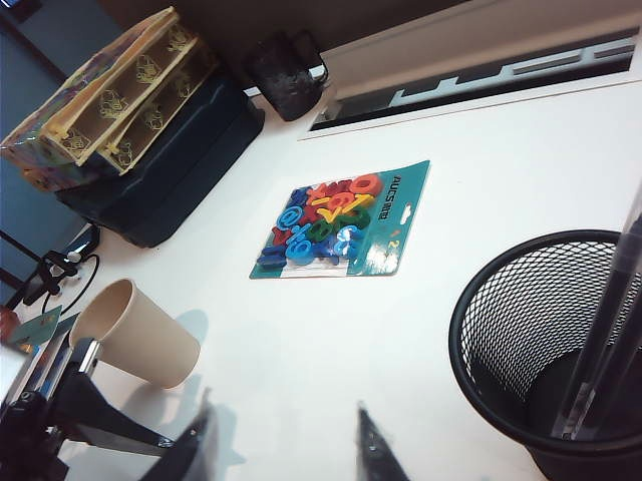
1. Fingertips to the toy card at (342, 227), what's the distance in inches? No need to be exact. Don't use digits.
Thirteen inches
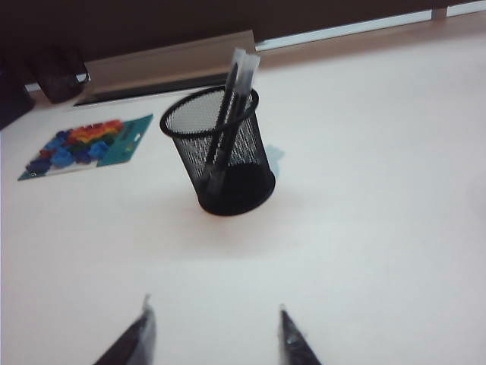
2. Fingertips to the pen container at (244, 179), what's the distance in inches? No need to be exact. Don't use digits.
Nine inches
